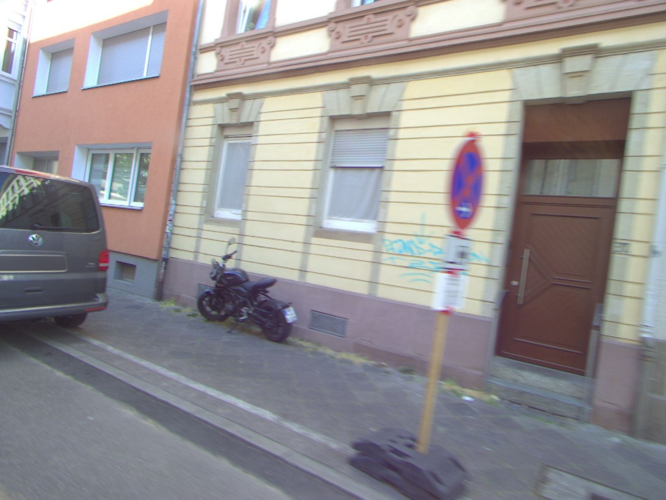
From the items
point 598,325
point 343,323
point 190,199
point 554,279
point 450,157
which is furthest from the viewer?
point 190,199

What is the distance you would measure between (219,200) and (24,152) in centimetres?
804

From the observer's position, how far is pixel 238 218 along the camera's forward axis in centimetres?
783

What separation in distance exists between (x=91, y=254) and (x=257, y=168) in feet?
9.97

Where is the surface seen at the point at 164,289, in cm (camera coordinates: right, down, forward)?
(-336, 76, 840)

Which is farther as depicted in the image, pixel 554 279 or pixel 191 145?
pixel 191 145

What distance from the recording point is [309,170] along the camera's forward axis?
6671 mm

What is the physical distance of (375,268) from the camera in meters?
5.85

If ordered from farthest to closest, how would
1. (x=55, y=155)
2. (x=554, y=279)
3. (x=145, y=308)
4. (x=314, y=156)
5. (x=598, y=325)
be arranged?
1. (x=55, y=155)
2. (x=145, y=308)
3. (x=314, y=156)
4. (x=554, y=279)
5. (x=598, y=325)

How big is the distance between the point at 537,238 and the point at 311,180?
11.4 feet

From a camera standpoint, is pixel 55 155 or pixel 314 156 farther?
pixel 55 155

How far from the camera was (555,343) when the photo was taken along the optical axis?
16.6 ft

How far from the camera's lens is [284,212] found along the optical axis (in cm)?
691

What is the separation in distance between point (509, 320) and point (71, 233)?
558 centimetres

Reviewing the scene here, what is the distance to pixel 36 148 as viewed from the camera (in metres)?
11.9

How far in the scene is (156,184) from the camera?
28.8 ft

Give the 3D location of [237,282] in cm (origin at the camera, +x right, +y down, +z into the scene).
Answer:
(-145, 47, 637)

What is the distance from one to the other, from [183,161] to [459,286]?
7.23 m

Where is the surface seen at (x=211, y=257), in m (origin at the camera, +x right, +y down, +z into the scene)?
(-2.27, 0.14, 7.85)

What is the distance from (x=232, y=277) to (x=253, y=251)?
94 cm

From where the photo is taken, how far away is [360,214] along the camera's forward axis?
251 inches

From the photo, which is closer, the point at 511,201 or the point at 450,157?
the point at 450,157

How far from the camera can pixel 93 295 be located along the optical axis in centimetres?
530
